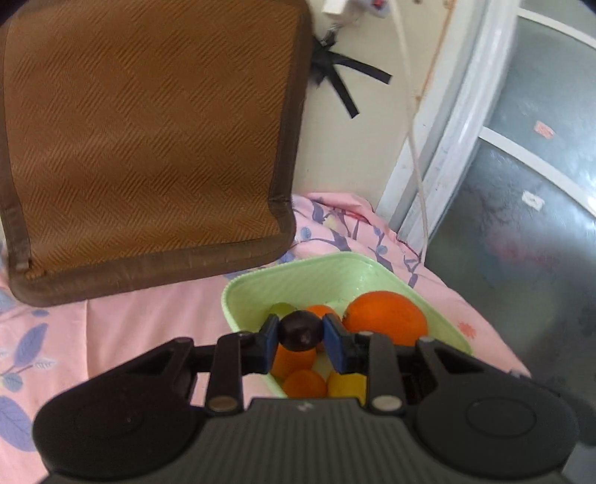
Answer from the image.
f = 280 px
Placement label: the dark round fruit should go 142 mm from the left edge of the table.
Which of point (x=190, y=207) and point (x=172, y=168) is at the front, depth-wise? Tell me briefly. It's point (x=172, y=168).
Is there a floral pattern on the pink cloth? Yes, it is floral.
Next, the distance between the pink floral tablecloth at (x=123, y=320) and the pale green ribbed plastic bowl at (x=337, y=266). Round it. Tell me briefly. I get 21 cm.
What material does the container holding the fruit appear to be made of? Plastic.
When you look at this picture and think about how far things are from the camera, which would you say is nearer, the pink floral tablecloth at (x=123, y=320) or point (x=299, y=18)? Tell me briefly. I'd say the pink floral tablecloth at (x=123, y=320).
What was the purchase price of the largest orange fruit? The photo cannot show its price.
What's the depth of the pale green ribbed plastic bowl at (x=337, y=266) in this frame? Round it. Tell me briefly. The pale green ribbed plastic bowl at (x=337, y=266) sits about 28 cm away.
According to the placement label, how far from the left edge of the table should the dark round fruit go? 142 mm.
